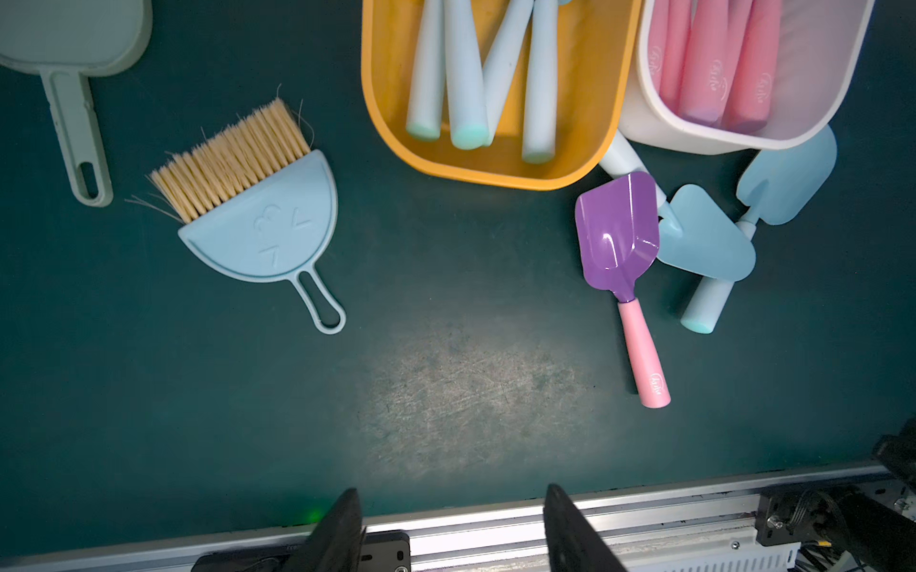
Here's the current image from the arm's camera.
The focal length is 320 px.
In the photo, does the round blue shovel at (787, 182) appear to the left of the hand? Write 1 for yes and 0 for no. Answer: 0
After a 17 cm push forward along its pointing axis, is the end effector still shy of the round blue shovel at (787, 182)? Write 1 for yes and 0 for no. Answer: 1
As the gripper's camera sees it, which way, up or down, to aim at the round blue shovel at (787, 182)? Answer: up
